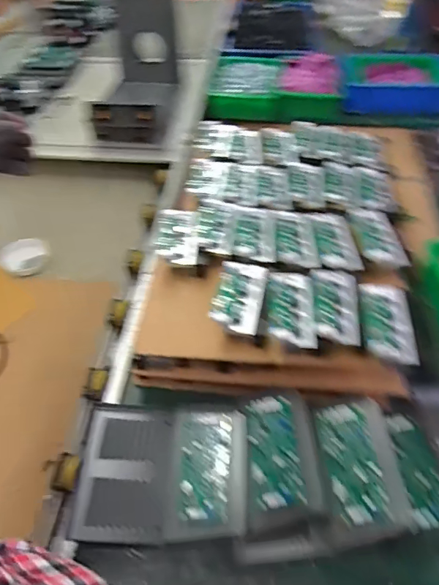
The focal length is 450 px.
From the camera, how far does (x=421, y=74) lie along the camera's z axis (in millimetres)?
1257

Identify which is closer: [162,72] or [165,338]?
[165,338]

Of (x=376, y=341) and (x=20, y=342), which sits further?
(x=20, y=342)

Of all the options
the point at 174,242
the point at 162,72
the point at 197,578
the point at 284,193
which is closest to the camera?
the point at 197,578

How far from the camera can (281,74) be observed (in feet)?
4.112

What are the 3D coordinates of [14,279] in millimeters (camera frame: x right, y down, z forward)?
(-435, -27, 953)

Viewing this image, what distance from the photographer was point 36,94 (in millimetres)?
1234

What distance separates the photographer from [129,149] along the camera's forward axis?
1.186 m

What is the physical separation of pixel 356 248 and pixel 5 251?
75.5cm

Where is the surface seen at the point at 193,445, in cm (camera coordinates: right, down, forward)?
(-3.5, 20.8, 60.9)

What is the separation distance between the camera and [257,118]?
122.7 centimetres

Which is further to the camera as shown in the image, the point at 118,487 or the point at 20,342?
the point at 20,342

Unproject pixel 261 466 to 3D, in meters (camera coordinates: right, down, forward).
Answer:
(0.054, 0.222, 0.571)

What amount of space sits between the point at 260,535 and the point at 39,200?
93.2 centimetres

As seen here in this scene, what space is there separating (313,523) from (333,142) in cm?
71.8

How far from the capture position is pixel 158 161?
44.78 inches

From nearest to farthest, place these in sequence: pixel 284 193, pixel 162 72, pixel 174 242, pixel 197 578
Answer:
pixel 197 578 → pixel 174 242 → pixel 284 193 → pixel 162 72

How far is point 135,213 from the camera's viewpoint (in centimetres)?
107.4

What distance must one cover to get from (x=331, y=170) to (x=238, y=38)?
780mm

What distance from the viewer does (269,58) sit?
4.345 ft

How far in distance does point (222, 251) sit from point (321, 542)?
16.37 inches

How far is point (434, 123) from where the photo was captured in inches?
49.10

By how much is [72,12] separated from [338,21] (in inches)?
35.94
